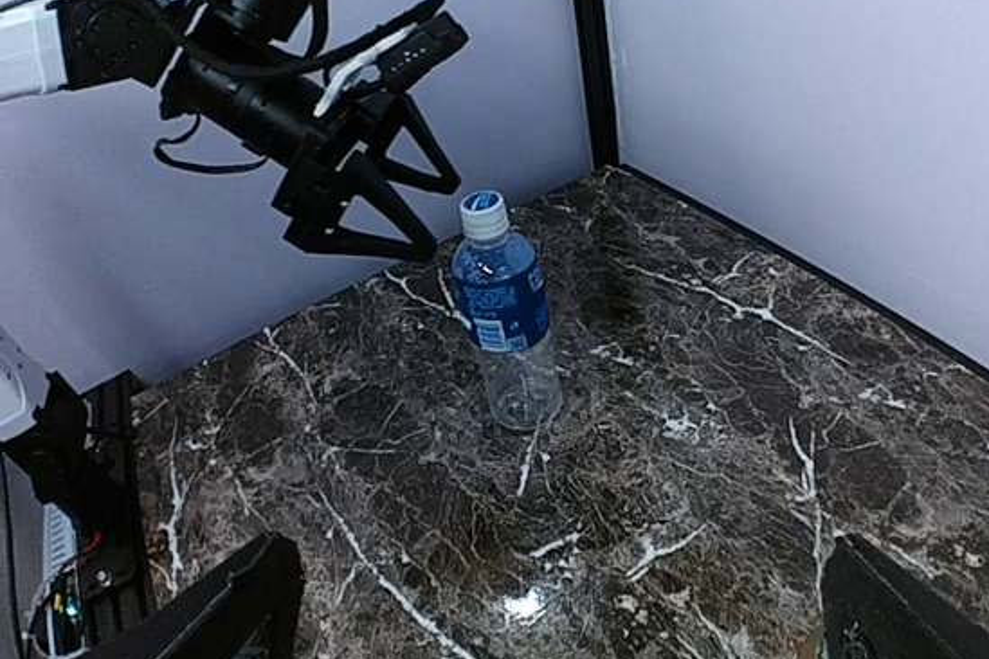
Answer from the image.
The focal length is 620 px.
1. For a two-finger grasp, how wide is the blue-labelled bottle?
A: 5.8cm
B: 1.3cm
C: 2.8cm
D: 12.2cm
A: 5.8cm
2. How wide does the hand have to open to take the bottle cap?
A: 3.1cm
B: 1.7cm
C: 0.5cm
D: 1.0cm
A: 3.1cm
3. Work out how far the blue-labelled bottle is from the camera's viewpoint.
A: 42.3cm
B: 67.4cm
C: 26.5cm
A: 42.3cm
